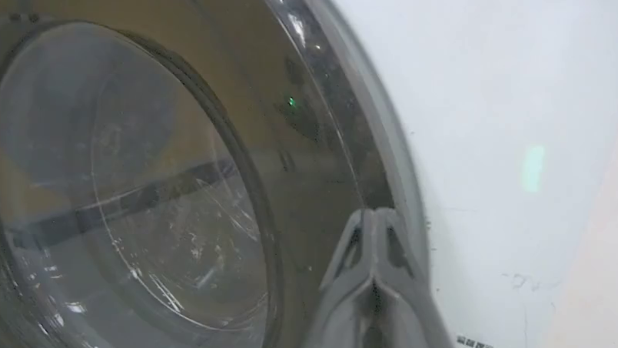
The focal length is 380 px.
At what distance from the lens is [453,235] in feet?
0.61

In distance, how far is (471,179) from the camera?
17.8cm

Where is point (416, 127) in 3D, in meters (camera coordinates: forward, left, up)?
(0.186, -0.054, 0.024)

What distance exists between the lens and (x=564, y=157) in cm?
15.8

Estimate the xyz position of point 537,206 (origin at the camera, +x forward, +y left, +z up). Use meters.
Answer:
(0.166, -0.109, -0.015)

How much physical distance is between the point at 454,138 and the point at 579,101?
0.185ft

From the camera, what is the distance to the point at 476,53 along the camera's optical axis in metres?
0.17

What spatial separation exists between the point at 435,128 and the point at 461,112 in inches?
0.57

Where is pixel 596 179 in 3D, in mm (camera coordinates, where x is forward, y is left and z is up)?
(153, -130, -2)

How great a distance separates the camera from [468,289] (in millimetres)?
188

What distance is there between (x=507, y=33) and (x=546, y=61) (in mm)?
21

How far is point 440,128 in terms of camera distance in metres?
0.18

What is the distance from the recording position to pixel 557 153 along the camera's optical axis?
159 mm

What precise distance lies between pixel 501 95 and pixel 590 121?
4.0cm

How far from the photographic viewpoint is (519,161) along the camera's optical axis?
0.17 metres

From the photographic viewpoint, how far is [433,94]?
18.0 cm

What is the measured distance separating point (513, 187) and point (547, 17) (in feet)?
0.25

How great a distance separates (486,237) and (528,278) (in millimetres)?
30
